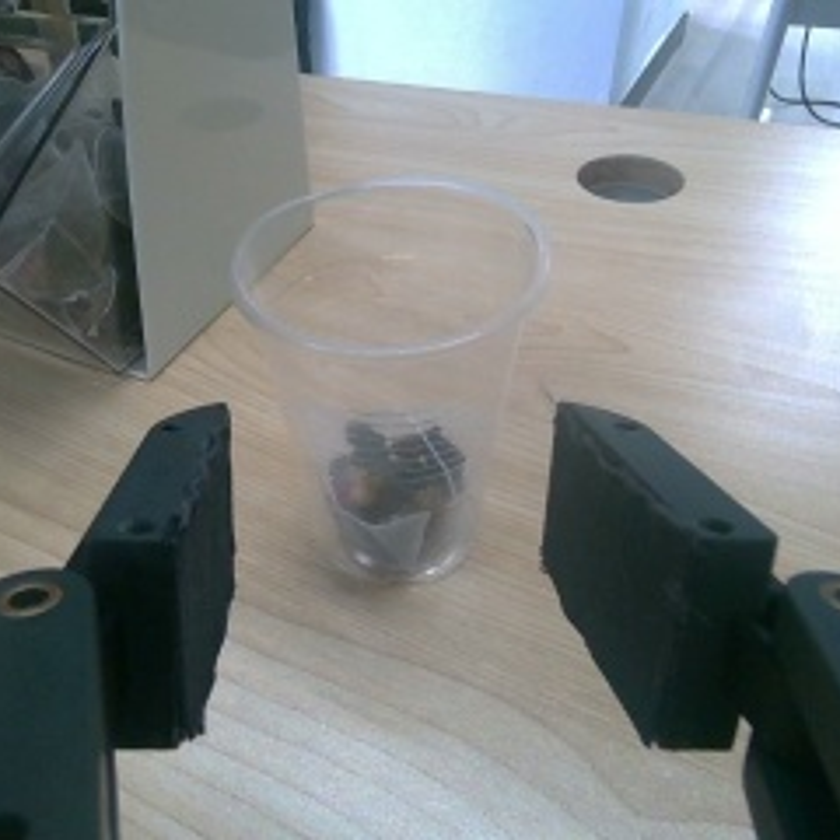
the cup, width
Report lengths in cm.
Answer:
5.4 cm
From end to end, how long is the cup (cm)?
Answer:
8.3 cm
